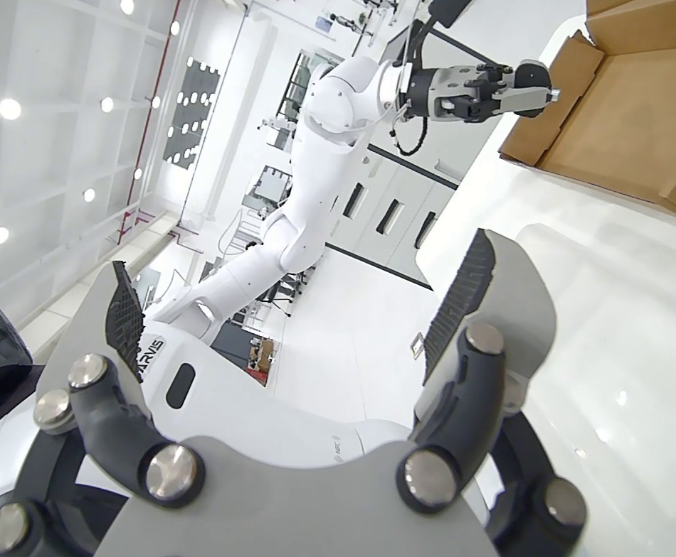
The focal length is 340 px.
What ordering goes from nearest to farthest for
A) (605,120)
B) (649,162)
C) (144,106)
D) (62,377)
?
(62,377)
(649,162)
(605,120)
(144,106)

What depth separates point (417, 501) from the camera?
2.24 inches

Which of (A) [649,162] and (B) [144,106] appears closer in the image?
(A) [649,162]

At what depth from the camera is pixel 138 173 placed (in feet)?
17.603

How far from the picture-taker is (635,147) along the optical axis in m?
0.429

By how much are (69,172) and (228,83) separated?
2784mm

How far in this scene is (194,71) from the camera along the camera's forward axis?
5048mm

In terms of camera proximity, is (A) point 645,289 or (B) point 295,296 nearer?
(A) point 645,289

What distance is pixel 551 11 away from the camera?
1.927 metres

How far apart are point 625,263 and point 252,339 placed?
5.528m

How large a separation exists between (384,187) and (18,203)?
4298mm

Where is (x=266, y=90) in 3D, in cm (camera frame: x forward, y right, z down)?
(526.0, -120.8, -305.8)

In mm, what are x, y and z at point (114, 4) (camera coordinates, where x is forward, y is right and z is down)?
(3370, -2609, -3177)

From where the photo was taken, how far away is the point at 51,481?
0.216 feet

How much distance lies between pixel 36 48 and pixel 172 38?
2476 millimetres

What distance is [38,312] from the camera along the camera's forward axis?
421.3 centimetres

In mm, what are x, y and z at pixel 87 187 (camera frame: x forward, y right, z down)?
(4366, -3533, -1246)

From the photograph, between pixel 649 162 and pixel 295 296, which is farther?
pixel 295 296

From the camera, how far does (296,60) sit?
16.719 ft

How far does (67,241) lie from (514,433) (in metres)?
5.870

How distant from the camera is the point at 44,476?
65 millimetres

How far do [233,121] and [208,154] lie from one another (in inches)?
28.65

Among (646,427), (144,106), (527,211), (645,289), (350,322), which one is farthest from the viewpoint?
(144,106)
